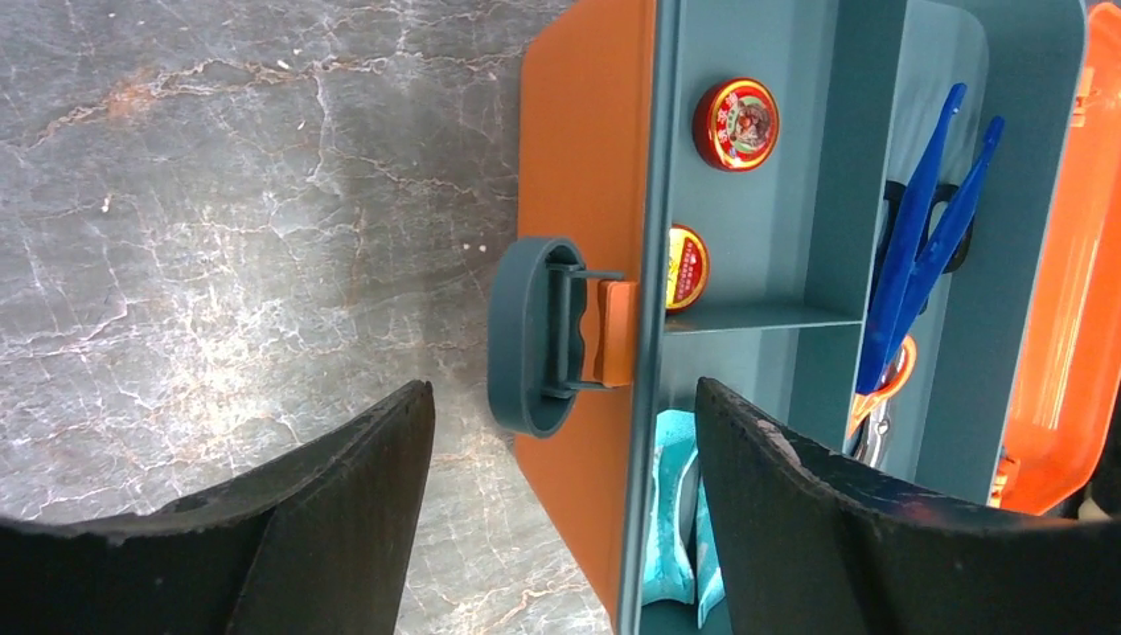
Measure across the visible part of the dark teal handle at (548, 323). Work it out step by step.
True size ≈ 4.7 cm
Edges: (529, 433), (564, 238)
Size in pixels = √((564 − 529)² + (433 − 238)²) = 198 px
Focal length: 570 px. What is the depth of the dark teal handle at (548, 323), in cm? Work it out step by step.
Distance = focal length × true size ÷ size in pixels = 570 × 4.7 ÷ 198 = 13.5 cm
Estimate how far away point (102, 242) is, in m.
0.202
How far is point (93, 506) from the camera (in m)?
0.218
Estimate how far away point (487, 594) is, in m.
0.292
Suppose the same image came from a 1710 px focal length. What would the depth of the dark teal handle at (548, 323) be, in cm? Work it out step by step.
Distance = focal length × true size ÷ size in pixels = 1710 × 4.7 ÷ 198 = 40.6 cm
